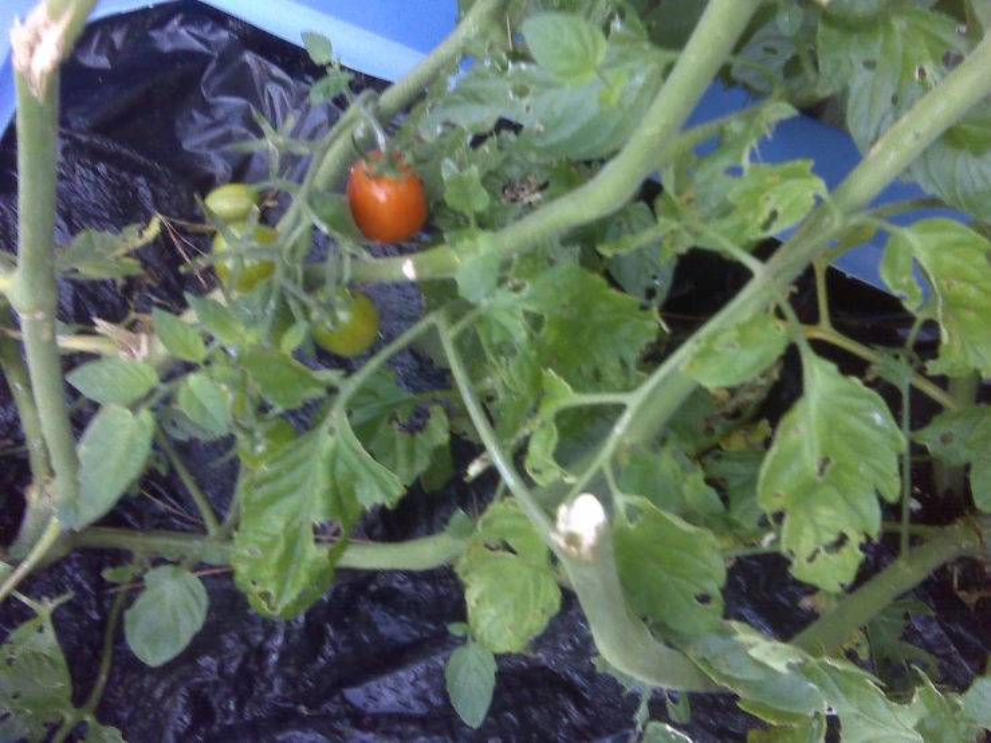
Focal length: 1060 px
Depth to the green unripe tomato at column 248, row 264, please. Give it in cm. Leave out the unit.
38.7
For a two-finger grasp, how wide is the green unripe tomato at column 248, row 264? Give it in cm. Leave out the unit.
2.5
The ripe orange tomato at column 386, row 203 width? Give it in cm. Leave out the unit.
2.9
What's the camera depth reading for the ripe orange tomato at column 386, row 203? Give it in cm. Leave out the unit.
38.5
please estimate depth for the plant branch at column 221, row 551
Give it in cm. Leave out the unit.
40.9
